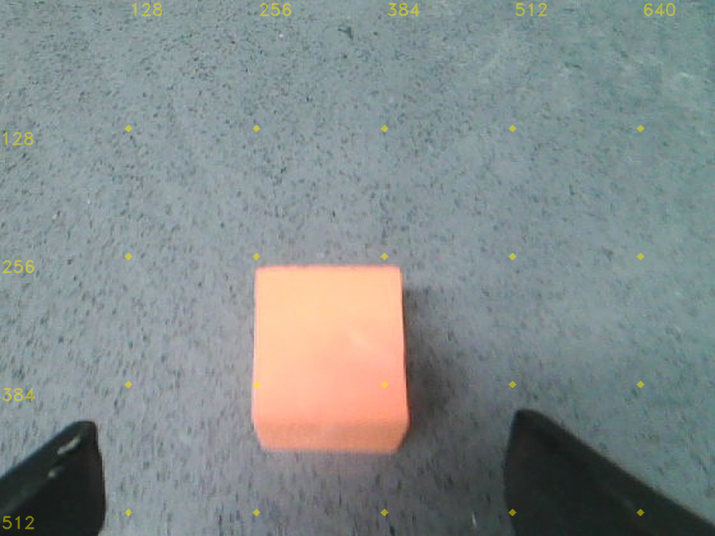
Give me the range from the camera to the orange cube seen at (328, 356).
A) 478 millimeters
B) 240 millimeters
B
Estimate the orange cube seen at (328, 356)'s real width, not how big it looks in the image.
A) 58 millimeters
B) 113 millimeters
A
